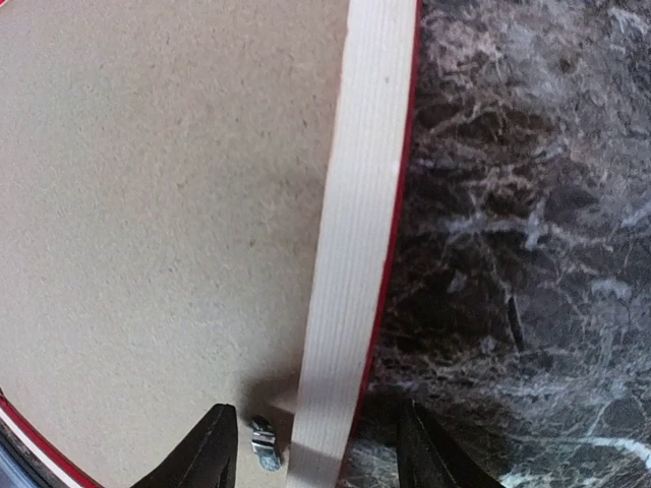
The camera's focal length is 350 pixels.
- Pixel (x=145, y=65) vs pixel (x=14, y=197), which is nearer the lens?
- Pixel (x=145, y=65) is closest.
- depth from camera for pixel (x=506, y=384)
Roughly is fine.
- 86 mm or so.
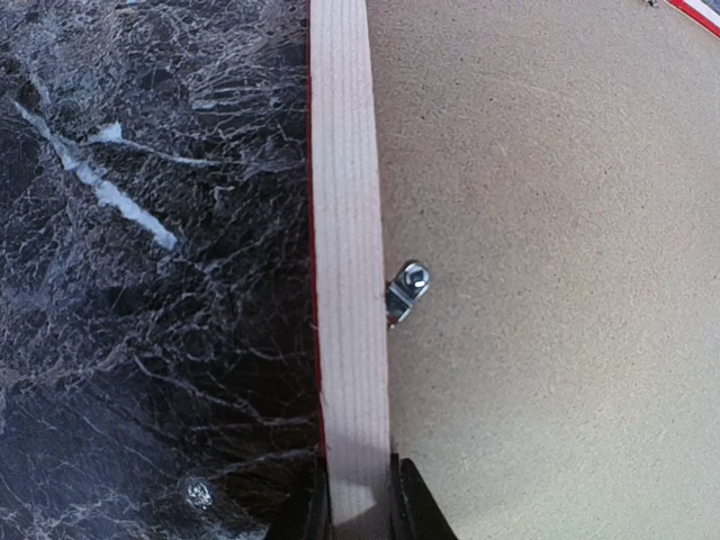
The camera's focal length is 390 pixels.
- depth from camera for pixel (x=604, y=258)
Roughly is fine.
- 106 mm or so.
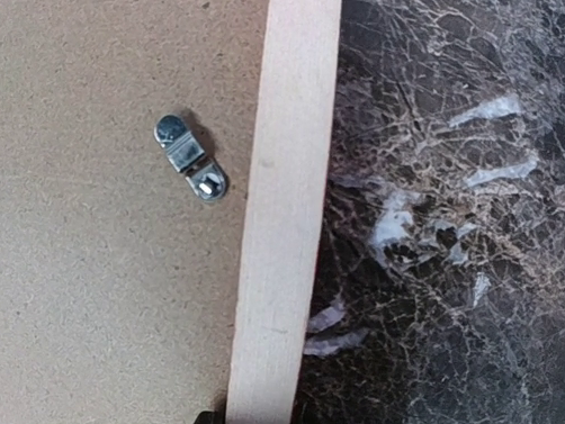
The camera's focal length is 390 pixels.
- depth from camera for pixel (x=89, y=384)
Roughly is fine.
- 96 mm or so.
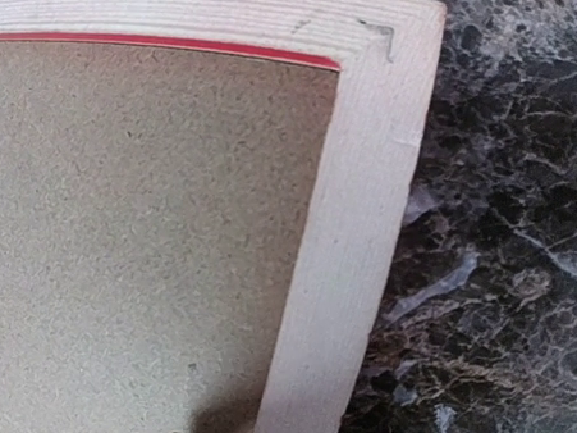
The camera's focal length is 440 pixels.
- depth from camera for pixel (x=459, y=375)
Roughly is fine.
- 88 mm or so.
